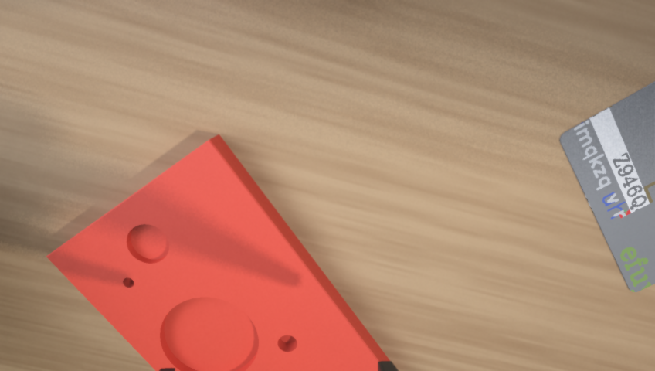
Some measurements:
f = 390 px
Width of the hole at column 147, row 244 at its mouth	2 cm
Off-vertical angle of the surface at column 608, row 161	90 degrees
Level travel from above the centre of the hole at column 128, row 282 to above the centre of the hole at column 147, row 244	2 cm
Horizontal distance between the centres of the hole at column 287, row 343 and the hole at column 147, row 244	7 cm
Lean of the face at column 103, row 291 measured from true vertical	90 degrees
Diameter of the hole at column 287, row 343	1 cm
